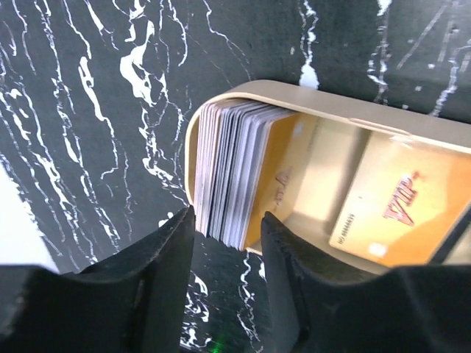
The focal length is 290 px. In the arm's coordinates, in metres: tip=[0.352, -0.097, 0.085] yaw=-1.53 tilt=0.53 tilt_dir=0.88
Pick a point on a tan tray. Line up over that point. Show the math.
Tan tray: pixel (349, 119)
Where the gripper would land: (229, 211)
Gap right in the image ≈ 0.048 m
Gap up in the image ≈ 0.050 m
Image right, in the arm's axes = (cos(yaw), sin(yaw)) = (cos(-1.53), sin(-1.53)) = (0.041, -0.999)
Image up, in the arm's axes = (-sin(yaw), cos(yaw)) = (0.999, 0.041)
Move = gap right × image right + gap up × image up = 0.048 × (0.041, -0.999) + 0.050 × (0.999, 0.041) = (0.052, -0.046) m
Target = tip + move = (0.352, -0.097) + (0.052, -0.046) = (0.404, -0.143) m
Distance to move = √(0.052² + (-0.046)²) = 0.069 m
Lined up before moving (within 0.02 m)? 0.069 ≥ 0.02, so no
